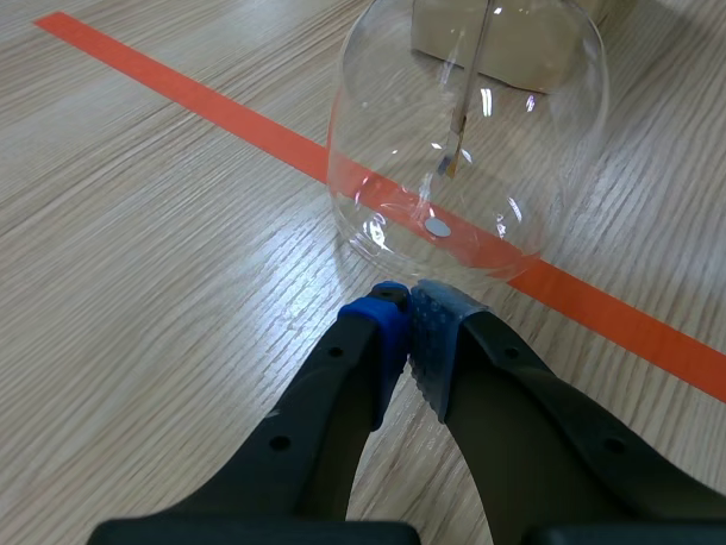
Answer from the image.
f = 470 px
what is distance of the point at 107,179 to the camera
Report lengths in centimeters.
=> 21.9 cm
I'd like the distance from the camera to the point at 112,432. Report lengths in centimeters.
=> 15.1 cm
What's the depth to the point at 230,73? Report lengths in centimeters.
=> 27.0 cm
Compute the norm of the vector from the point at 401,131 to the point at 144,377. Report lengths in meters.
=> 0.164 m
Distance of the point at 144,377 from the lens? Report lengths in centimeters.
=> 16.2 cm
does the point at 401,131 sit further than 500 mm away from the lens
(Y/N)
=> N
